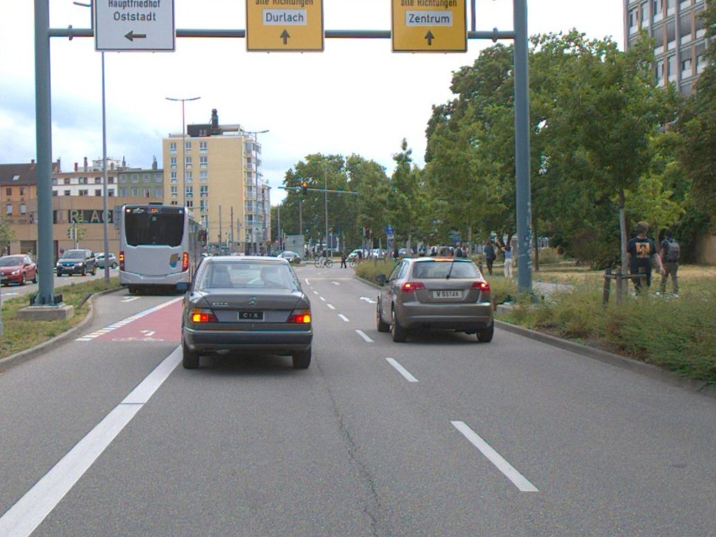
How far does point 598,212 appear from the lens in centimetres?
5417

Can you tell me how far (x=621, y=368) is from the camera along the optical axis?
14304 millimetres

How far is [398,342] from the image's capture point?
1850 cm

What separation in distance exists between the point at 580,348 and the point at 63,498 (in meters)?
11.6

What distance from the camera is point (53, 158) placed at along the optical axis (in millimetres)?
23157

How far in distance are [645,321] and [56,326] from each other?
1154 cm

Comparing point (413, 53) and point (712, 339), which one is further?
point (413, 53)

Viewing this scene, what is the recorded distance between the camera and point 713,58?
134ft

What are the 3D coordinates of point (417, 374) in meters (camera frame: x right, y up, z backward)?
(0.74, -1.26, -13.58)

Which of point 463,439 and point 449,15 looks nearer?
point 463,439

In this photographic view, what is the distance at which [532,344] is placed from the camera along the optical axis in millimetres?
18188

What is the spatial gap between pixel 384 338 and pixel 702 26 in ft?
79.4

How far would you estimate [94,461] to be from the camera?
7.78m

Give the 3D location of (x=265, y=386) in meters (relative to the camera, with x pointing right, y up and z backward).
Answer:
(-1.06, -1.28, -12.32)

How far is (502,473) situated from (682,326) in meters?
6.05

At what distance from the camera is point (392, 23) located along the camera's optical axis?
24.1 metres

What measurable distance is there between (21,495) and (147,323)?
1676 cm

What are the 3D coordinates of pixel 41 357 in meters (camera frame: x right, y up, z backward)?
(-4.54, -1.22, -15.34)

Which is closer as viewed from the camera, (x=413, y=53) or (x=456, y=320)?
(x=456, y=320)

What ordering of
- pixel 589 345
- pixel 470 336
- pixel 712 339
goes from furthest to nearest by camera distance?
pixel 470 336 → pixel 589 345 → pixel 712 339

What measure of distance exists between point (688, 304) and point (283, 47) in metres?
13.0

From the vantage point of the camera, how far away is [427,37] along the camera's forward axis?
79.6 feet

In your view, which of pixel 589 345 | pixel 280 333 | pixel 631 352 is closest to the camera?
pixel 280 333
